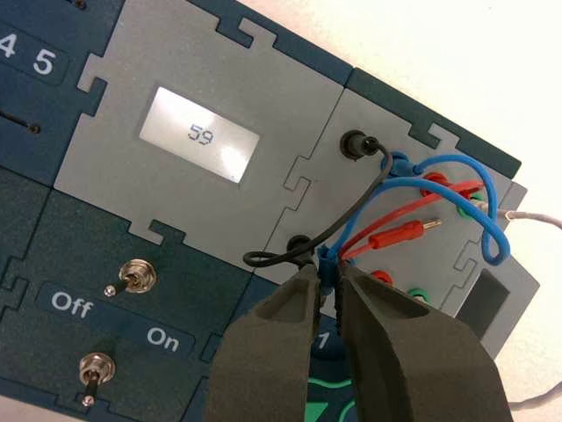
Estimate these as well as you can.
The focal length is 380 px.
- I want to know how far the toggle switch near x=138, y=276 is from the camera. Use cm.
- 17.5 centimeters.
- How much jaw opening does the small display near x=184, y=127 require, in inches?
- 1.0 inches wide.
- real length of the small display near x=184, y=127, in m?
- I'd guess 0.050 meters.
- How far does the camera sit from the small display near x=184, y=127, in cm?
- The depth is 17.1 centimeters.
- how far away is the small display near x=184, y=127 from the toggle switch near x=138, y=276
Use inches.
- About 2.9 inches apart.
